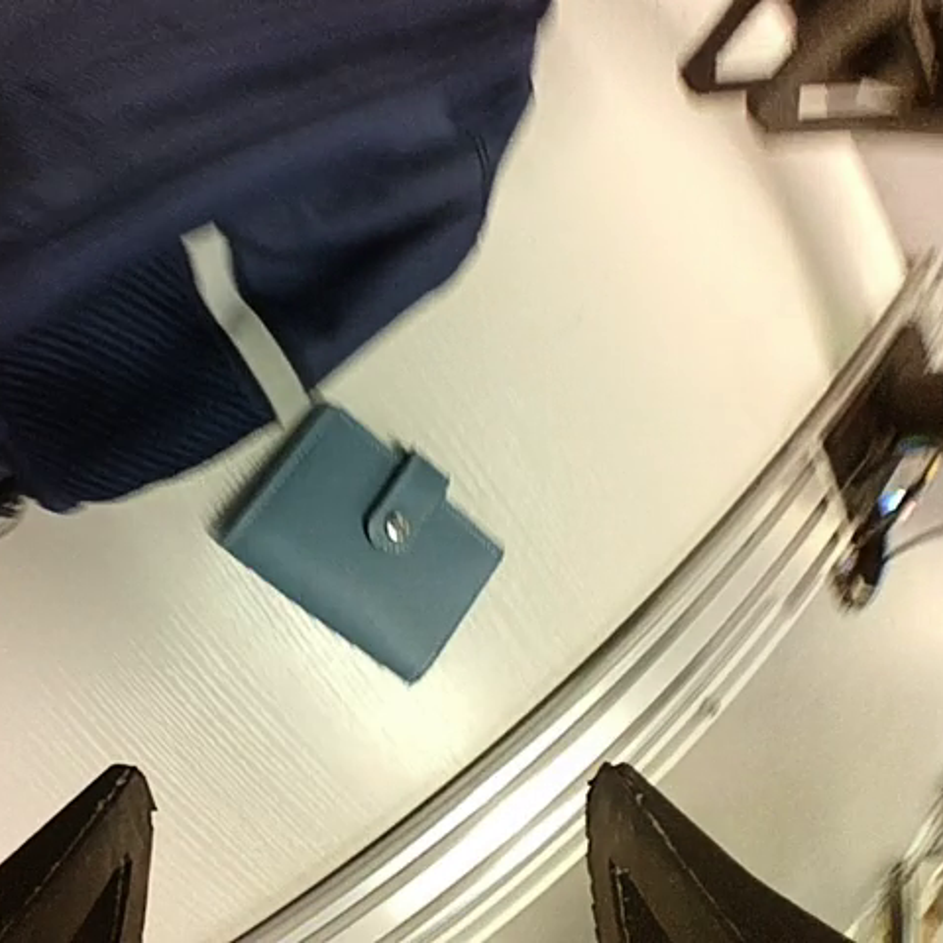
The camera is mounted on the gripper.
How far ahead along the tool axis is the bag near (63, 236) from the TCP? 3.0 in
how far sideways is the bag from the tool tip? left 2.8 in
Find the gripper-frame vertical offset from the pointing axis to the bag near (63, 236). up 3.0 in
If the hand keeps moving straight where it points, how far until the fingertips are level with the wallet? 6.7 in
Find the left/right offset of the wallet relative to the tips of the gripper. left 0.3 in
